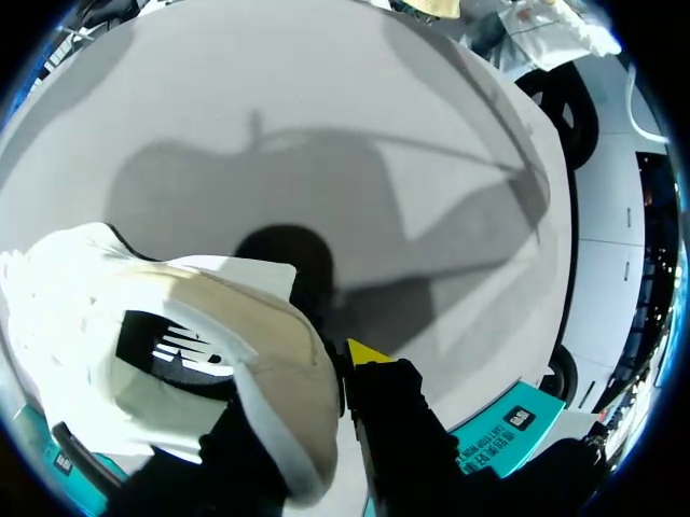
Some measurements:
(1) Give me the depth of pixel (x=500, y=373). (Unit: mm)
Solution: 276
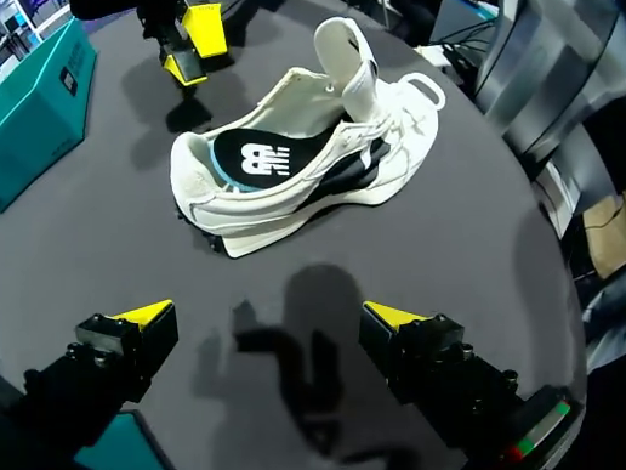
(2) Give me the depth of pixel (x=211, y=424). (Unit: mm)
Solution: 188
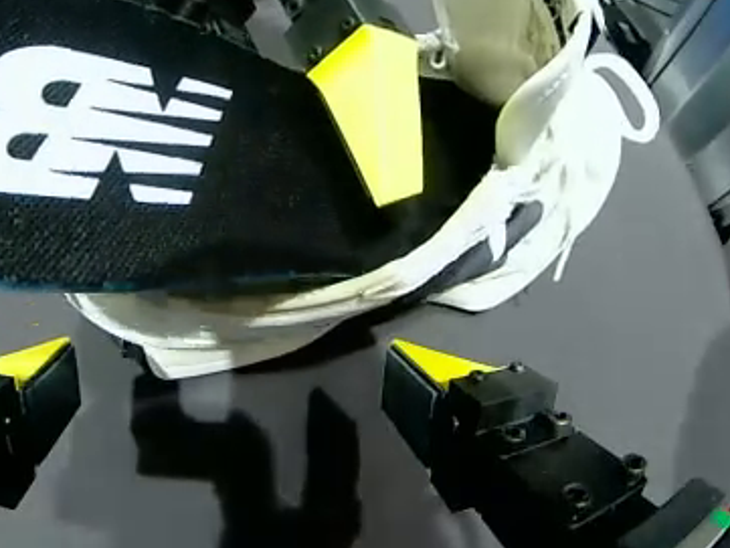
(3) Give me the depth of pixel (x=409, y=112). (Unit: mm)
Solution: 93
